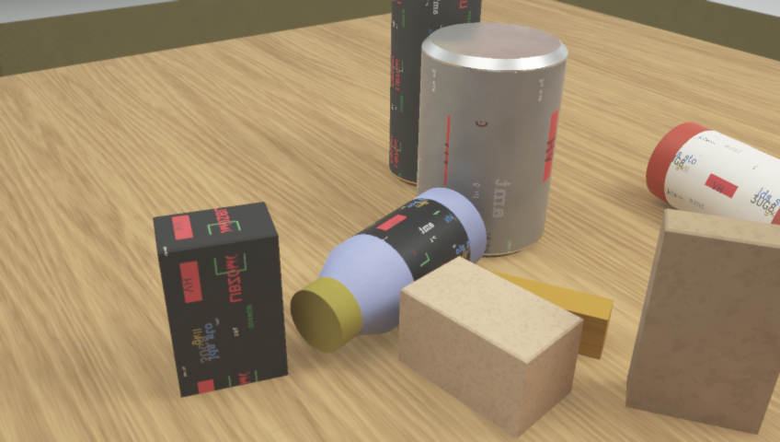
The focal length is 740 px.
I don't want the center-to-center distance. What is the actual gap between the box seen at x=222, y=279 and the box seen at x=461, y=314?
48mm
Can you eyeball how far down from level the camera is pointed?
30 deg
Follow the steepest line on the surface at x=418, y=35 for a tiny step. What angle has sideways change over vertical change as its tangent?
0 deg
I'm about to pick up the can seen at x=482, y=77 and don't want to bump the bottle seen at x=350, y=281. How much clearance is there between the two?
9mm
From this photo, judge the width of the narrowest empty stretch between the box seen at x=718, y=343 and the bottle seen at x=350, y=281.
88mm
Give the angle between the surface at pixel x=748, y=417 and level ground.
90 deg
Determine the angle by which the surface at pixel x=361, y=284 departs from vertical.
47 deg
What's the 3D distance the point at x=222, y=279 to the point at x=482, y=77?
155mm
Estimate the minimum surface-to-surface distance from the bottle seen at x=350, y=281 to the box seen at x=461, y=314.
5mm
